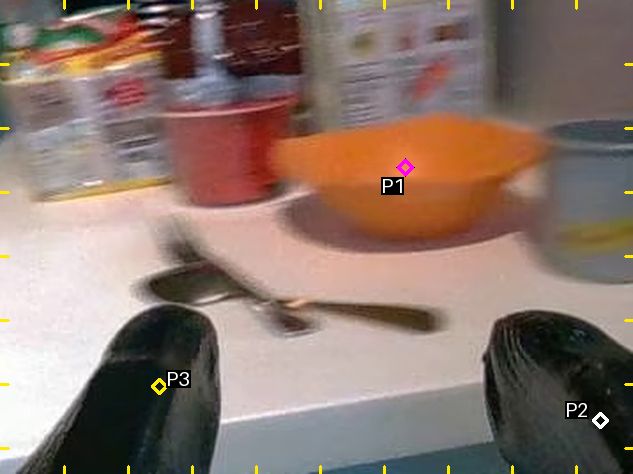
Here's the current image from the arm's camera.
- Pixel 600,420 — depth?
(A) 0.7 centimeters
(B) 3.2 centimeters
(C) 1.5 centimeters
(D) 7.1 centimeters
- (D) 7.1 centimeters
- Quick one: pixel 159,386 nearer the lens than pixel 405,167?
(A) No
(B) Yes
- (B) Yes
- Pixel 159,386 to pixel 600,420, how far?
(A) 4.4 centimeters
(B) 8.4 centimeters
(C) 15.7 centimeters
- (A) 4.4 centimeters
